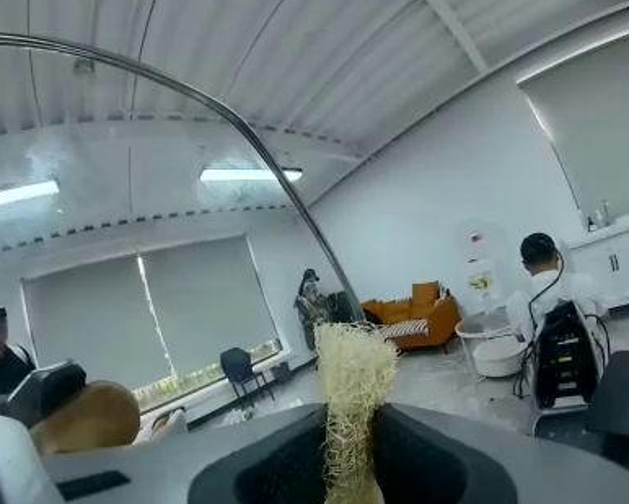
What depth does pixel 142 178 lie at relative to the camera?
8.262ft

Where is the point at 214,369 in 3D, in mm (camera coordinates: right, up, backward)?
(-1546, -1696, -3371)

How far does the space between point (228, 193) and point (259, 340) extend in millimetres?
2311

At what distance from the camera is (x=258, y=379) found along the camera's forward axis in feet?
10.646

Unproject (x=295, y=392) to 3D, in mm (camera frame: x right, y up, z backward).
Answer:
(-292, -1807, -2912)

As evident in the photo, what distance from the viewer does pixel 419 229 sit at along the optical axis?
293.7 centimetres

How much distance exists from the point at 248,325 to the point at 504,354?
3532 mm

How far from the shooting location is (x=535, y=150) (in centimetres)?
180.4

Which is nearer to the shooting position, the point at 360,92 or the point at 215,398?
the point at 360,92

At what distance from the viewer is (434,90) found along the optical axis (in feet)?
7.920

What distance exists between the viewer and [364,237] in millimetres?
3669

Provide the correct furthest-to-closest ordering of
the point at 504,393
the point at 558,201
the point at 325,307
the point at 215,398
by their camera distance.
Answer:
1. the point at 325,307
2. the point at 215,398
3. the point at 558,201
4. the point at 504,393

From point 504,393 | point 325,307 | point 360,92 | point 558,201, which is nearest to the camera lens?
point 504,393

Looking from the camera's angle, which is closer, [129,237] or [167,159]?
[167,159]

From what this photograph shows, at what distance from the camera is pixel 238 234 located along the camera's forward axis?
4.173 metres

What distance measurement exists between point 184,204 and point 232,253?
110.0cm

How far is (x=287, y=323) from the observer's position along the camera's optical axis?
4111 millimetres

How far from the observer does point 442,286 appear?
2757 millimetres

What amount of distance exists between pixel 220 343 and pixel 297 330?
1.282 meters

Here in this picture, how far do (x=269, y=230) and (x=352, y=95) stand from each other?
8.983ft

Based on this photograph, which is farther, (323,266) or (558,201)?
(323,266)

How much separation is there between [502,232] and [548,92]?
5.217 feet

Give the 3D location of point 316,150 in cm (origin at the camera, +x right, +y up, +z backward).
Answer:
(0.9, 120.9, -290.6)
